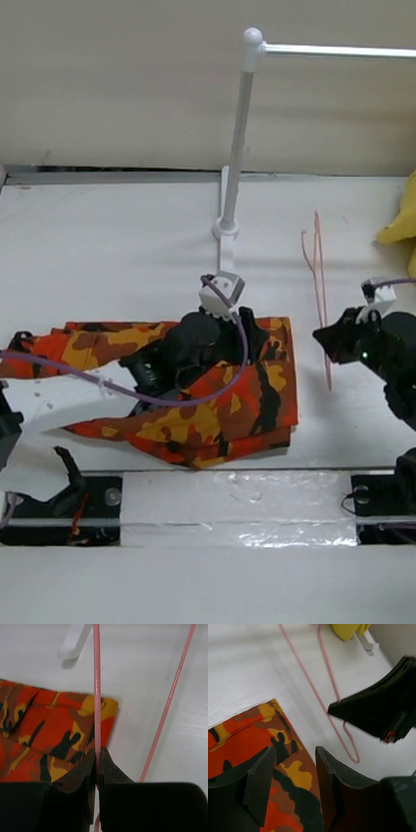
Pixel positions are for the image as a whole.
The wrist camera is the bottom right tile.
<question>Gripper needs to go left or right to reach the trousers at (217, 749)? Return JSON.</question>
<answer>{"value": "left"}</answer>
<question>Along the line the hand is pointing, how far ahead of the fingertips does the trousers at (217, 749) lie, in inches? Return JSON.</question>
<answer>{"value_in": 2.0}</answer>
